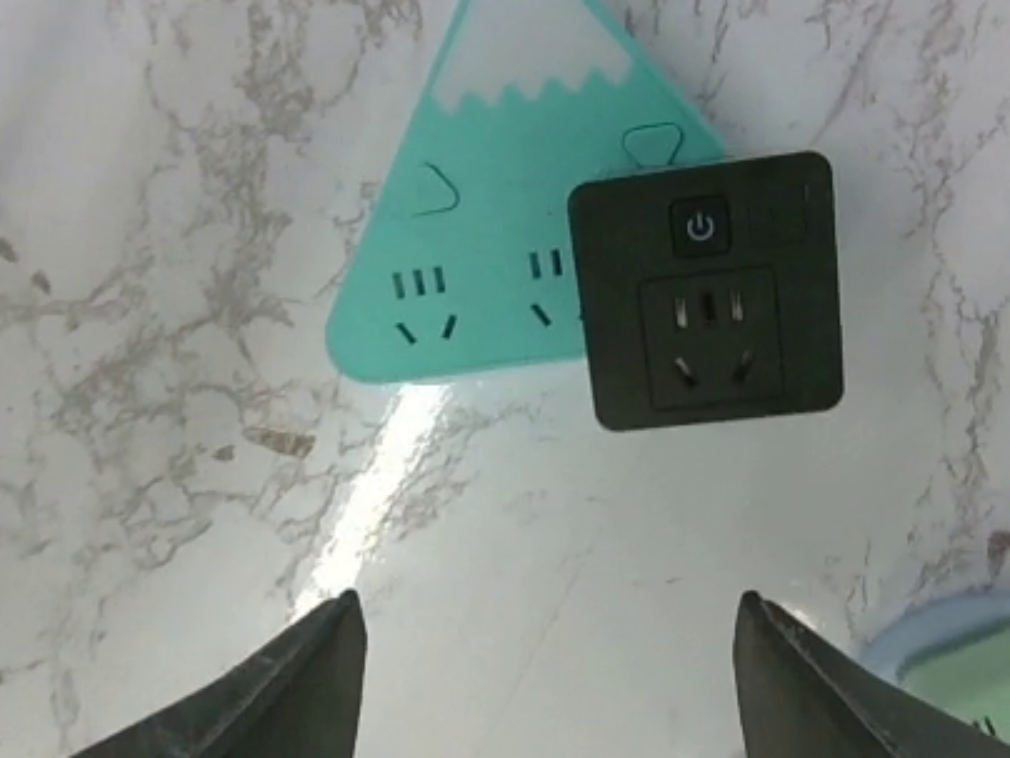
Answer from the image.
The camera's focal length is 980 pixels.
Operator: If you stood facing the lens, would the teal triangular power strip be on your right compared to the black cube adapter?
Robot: Yes
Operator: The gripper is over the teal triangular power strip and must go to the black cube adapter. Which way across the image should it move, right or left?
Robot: Right
